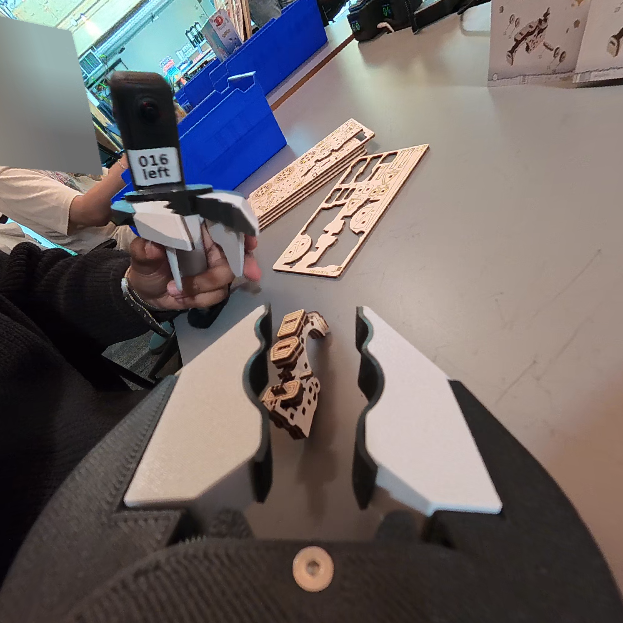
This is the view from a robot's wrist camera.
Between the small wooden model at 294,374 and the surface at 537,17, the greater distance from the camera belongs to the surface at 537,17.
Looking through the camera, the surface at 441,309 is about 20.0 cm away.
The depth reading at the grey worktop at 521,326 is 16.7 cm.
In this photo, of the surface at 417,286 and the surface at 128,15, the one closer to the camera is the surface at 417,286.
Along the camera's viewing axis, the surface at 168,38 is 529.6 cm out.
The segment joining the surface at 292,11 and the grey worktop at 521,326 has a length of 100.7 cm.
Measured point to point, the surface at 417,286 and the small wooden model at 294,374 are 10.1 cm apart.
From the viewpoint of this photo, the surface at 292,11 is 86.3 cm away.
